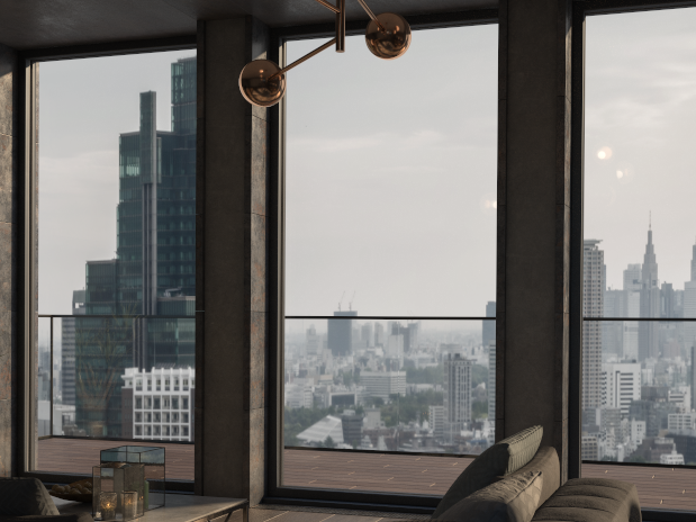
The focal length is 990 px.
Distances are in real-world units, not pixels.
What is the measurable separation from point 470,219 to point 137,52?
8.45 feet

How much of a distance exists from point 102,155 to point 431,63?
2.35 m

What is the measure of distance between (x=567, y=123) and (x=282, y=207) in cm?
189

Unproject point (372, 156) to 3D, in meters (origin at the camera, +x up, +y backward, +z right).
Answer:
(0.64, -6.21, 0.16)

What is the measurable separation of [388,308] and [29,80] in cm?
307

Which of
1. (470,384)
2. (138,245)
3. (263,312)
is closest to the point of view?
(470,384)

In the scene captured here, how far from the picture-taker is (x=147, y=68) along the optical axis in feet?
22.4

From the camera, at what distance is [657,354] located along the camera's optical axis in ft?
18.1

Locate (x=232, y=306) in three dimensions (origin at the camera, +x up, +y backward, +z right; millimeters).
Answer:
(-285, -6191, -712)

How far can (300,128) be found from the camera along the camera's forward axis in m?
6.39

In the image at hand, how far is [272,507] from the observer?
603 cm

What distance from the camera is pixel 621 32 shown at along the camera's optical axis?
225 inches

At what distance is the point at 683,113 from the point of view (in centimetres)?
555

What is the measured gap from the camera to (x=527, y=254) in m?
5.55

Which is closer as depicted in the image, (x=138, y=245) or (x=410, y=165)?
(x=410, y=165)

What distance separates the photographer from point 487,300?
19.3 feet

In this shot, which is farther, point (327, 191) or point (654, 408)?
point (327, 191)

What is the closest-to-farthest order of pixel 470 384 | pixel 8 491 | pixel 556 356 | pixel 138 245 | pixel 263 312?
pixel 8 491, pixel 556 356, pixel 470 384, pixel 263 312, pixel 138 245

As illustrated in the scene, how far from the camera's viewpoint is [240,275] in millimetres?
6183

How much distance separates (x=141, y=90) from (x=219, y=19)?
2.76ft

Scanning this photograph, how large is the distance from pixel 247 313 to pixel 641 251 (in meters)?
2.37

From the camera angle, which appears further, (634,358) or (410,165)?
(410,165)

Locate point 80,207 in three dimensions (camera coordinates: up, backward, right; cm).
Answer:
(36, -695, -182)
